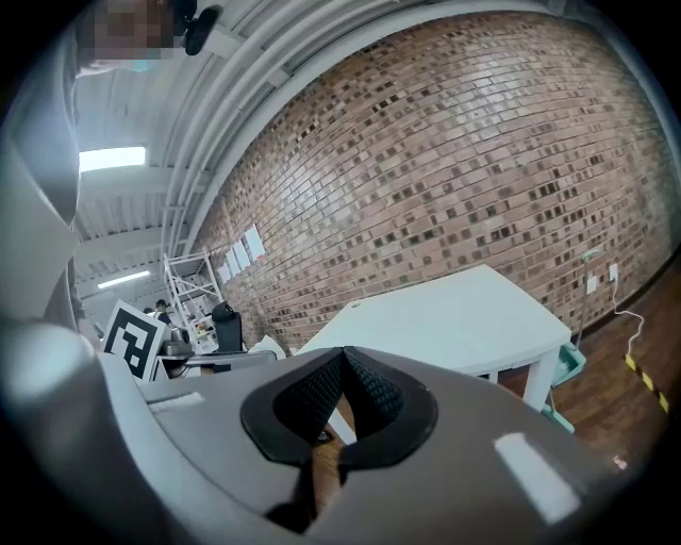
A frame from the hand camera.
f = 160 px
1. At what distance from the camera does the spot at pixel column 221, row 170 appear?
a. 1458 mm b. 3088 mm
a
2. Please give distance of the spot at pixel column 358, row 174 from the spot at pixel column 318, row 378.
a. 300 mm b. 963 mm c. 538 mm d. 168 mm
b
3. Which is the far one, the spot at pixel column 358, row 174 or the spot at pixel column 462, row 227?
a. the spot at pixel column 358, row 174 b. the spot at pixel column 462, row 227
a
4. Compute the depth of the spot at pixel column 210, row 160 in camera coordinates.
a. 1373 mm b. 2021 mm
a
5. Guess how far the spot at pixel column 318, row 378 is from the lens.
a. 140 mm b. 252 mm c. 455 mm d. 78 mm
d
